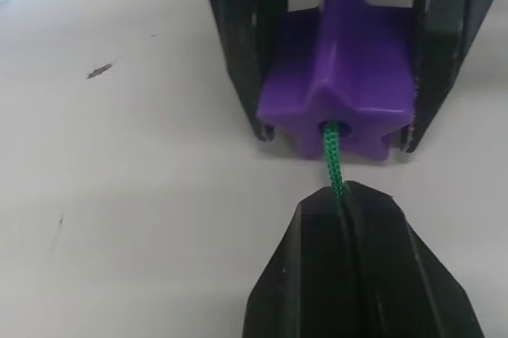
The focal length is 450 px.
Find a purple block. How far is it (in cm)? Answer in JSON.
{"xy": [341, 62], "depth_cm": 8.6}
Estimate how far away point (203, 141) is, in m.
0.11
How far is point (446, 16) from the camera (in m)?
0.08
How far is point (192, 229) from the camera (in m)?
0.10
